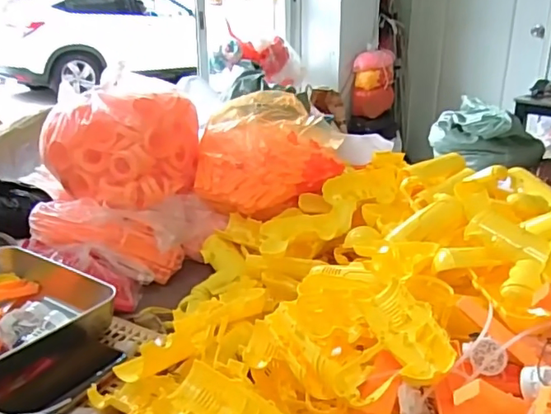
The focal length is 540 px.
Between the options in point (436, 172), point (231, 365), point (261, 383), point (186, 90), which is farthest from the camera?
point (186, 90)

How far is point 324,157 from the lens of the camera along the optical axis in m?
1.002

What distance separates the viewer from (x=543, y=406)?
430mm

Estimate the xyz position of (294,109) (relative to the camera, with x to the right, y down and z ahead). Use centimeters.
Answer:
(3.8, -19.5, 107.6)

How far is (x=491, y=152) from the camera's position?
2.282 meters

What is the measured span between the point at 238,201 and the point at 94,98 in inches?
13.99

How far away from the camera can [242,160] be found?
3.192ft

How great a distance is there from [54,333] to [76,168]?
15.90 inches

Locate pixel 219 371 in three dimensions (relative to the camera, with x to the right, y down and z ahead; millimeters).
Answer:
(-60, 177, 579)

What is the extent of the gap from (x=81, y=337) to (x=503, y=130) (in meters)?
1.914

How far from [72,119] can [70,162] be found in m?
0.081

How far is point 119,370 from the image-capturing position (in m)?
0.612

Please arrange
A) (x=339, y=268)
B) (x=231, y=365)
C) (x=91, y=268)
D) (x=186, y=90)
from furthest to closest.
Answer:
(x=186, y=90), (x=91, y=268), (x=339, y=268), (x=231, y=365)

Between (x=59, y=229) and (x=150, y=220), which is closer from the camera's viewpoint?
(x=59, y=229)

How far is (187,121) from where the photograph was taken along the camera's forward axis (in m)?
1.080

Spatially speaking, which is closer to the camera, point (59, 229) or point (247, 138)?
point (59, 229)

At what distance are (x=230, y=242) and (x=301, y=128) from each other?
0.255 m

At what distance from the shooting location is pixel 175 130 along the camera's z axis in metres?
1.048

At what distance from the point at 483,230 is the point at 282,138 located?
451 mm

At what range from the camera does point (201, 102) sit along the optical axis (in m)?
1.778

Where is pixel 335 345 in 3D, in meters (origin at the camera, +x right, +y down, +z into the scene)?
(0.063, 0.145, 0.565)

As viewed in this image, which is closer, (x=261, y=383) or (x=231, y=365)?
(x=231, y=365)

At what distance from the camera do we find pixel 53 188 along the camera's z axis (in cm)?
121.0
